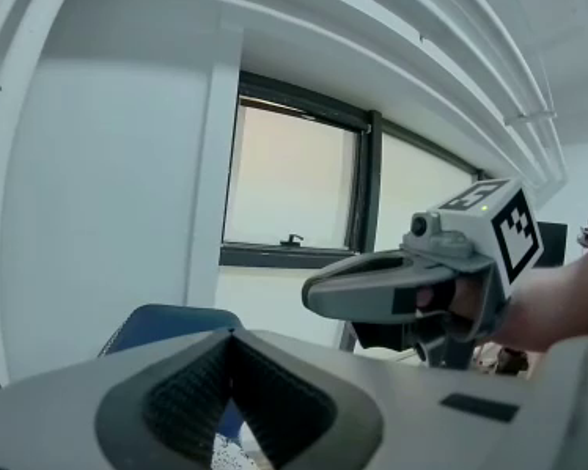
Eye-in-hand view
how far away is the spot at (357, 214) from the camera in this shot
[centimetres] about 140.5 cm
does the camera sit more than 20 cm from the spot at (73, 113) yes
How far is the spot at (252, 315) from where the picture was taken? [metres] about 1.175 m
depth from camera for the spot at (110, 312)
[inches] about 23.2 in
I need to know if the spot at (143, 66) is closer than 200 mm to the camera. no
